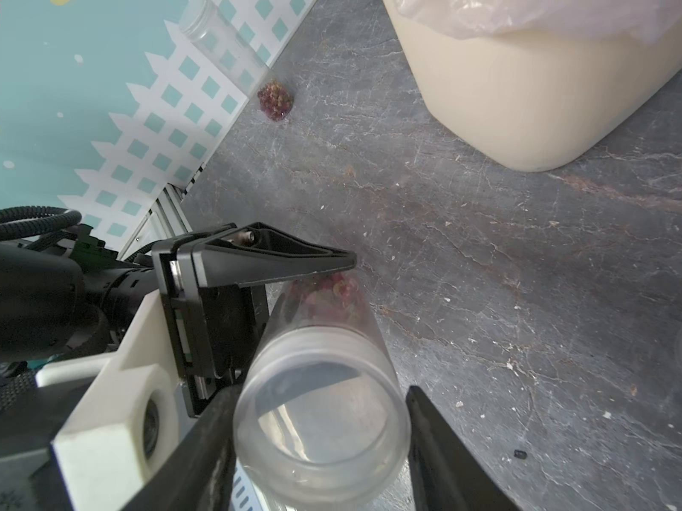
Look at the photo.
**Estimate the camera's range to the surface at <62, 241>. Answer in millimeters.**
173 mm

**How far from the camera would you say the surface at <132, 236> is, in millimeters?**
631 mm

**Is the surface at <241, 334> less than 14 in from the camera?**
yes

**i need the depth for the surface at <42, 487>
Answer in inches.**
2.9 in

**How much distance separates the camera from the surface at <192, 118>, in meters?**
0.576 m

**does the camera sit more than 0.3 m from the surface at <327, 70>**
yes

